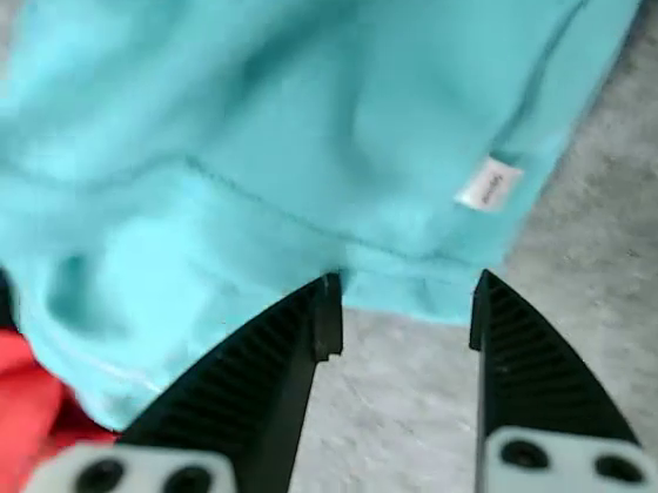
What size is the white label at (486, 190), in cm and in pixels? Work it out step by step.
Actual size ≈ 1.4 cm
Edges: (474, 209), (506, 162)
Size in pixels = √((506 - 474)² + (209 - 162)²) = 57 px
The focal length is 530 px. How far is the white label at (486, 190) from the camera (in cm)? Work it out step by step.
Distance from the camera = focal length × actual size / size in pixels = 530 × 1.4 / 57 = 13.0 cm
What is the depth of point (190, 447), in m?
0.08
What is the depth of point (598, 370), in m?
0.18
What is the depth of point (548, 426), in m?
0.08
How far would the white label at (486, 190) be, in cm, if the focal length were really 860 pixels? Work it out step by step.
Distance from the camera = focal length × actual size / size in pixels = 860 × 1.4 / 57 = 21.1 cm
